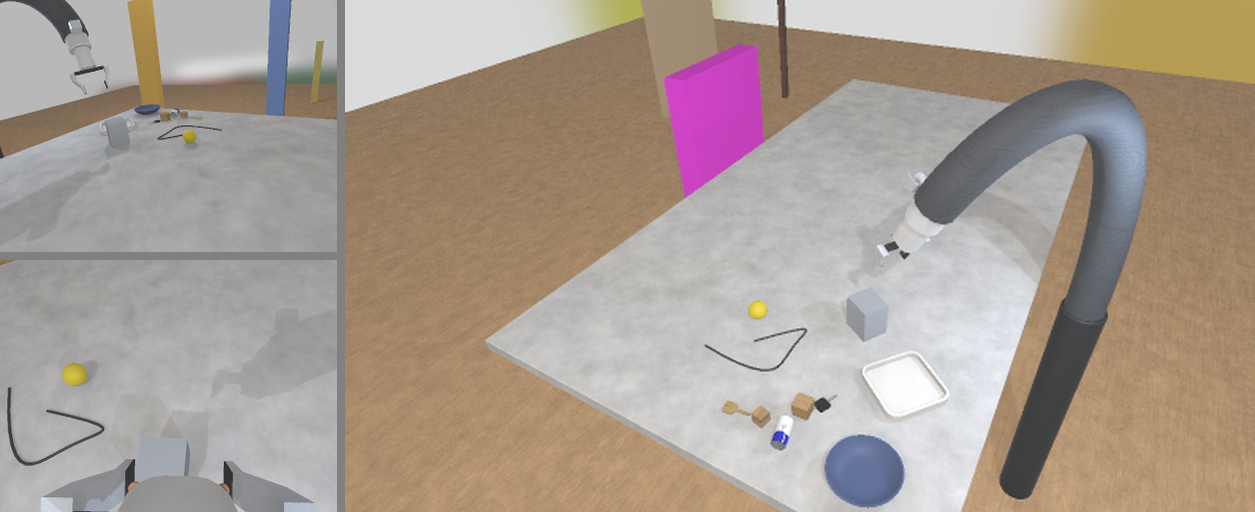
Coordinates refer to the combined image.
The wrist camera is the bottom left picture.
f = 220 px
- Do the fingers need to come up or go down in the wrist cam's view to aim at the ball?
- Up.
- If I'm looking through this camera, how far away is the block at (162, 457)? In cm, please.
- About 25.3 cm from the camera.
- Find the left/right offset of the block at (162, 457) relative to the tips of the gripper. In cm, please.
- My estimate is 2.0 cm left.
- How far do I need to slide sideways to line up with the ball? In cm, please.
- 17.3 cm left to line up with the ball.
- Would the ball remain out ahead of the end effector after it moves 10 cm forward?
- Yes
